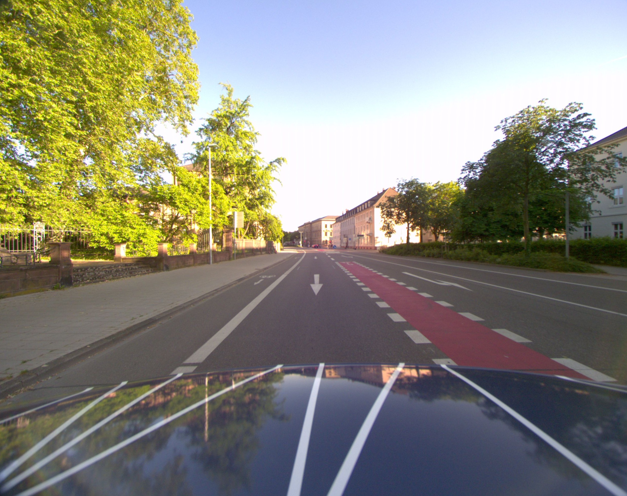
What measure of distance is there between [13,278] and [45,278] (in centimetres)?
77

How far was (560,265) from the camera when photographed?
40.5 ft

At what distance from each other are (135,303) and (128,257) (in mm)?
9664

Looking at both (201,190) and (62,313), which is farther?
(201,190)

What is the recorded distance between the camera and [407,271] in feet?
42.8

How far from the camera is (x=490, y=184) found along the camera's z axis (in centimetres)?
1450

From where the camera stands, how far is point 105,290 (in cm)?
831

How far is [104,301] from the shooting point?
22.7ft

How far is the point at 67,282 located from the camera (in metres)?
8.00

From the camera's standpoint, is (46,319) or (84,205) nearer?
(46,319)

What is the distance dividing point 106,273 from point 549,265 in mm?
21987

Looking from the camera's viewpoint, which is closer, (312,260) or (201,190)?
(201,190)

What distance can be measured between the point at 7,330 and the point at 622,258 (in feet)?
85.2

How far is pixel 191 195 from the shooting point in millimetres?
16638

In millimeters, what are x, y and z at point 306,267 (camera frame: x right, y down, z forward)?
(-429, 1391, 16773)

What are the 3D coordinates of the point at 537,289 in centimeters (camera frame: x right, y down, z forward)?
(771, 142, 782)

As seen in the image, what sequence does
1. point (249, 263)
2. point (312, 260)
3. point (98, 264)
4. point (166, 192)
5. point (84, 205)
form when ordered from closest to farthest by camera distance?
point (98, 264), point (166, 192), point (249, 263), point (312, 260), point (84, 205)

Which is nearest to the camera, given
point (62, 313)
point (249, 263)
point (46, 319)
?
point (46, 319)

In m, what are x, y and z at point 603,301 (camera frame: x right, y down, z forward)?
(8.08, 1.48, 6.27)

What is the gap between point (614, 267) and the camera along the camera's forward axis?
13958mm

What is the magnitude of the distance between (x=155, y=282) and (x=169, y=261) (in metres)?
3.58

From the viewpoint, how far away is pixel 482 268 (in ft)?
48.5

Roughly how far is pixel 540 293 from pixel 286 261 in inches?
753
